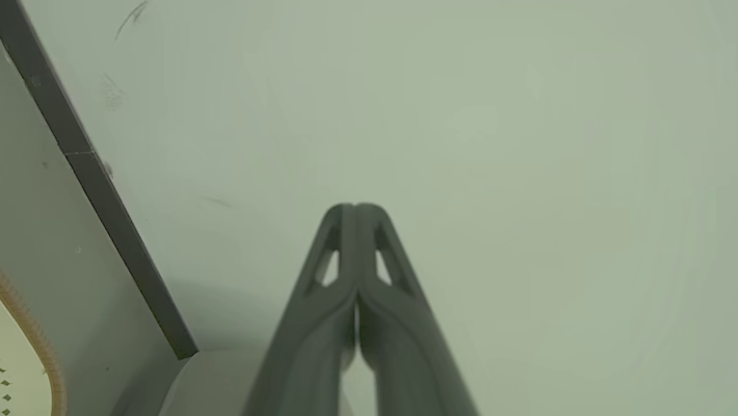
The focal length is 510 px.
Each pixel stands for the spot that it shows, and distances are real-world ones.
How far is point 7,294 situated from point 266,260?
360mm

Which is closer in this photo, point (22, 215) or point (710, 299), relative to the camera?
point (22, 215)

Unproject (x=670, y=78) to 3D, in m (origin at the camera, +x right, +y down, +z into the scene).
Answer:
(0.311, -0.132, 0.505)

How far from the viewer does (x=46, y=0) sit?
52.0 cm

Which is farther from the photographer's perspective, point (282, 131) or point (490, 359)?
point (490, 359)

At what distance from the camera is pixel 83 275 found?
67.2 centimetres

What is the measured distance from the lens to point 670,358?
75.2 centimetres

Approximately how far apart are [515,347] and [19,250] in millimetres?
670

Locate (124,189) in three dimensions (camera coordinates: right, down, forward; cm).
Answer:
(-32.9, -2.4, 67.6)

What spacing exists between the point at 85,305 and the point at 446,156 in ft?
1.670

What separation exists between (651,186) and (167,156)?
0.585 m

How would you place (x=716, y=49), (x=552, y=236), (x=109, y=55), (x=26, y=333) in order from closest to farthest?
(x=26, y=333) → (x=716, y=49) → (x=109, y=55) → (x=552, y=236)

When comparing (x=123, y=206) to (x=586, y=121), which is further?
(x=123, y=206)

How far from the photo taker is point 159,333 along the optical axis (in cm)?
83.4

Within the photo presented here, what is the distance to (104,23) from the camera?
53.2 cm

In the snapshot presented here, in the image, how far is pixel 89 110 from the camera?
604 millimetres

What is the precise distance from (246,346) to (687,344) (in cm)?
66.2

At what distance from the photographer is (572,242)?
0.651m

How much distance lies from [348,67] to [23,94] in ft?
1.287

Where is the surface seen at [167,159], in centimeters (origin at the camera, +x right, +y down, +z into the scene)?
(-25.6, -6.2, 63.9)

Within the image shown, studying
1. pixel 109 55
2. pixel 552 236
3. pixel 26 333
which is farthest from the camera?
pixel 552 236

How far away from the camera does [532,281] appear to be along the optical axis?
0.697 meters

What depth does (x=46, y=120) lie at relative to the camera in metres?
0.606
